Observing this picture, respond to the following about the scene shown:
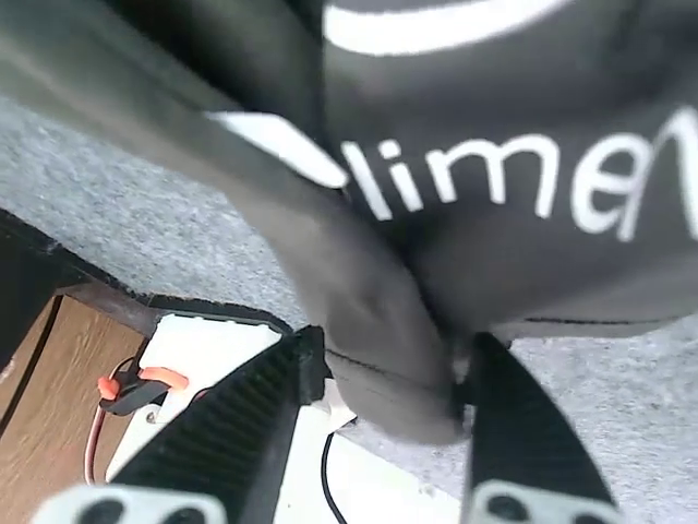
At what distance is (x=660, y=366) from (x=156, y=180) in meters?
0.171

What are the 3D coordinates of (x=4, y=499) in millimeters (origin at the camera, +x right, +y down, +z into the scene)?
(-221, 148, 302)

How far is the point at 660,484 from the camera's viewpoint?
265mm

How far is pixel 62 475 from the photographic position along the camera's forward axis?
1.040 feet

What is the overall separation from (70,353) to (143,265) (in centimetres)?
18.9

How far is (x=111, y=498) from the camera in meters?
0.071

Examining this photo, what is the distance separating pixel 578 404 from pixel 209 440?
166 millimetres

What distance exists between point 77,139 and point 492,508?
0.447 ft

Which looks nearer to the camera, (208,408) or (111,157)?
(208,408)

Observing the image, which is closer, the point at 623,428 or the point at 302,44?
the point at 302,44

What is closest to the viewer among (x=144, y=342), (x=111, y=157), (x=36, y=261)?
(x=111, y=157)

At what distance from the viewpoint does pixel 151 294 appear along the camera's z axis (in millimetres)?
211

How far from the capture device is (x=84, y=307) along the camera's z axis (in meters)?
0.340

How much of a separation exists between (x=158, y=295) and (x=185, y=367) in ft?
0.137

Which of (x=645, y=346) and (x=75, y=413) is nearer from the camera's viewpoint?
(x=645, y=346)

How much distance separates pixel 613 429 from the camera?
0.218 meters

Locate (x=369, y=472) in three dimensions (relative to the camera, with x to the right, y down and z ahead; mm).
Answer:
(7, 153, 361)

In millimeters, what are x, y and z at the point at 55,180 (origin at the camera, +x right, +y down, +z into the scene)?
(-97, -26, 157)

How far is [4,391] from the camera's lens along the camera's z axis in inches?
11.91

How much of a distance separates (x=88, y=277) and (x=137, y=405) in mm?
78

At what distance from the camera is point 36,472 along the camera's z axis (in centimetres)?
31.1

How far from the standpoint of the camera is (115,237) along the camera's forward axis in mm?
179

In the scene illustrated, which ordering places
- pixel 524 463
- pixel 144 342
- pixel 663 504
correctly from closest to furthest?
pixel 524 463, pixel 144 342, pixel 663 504
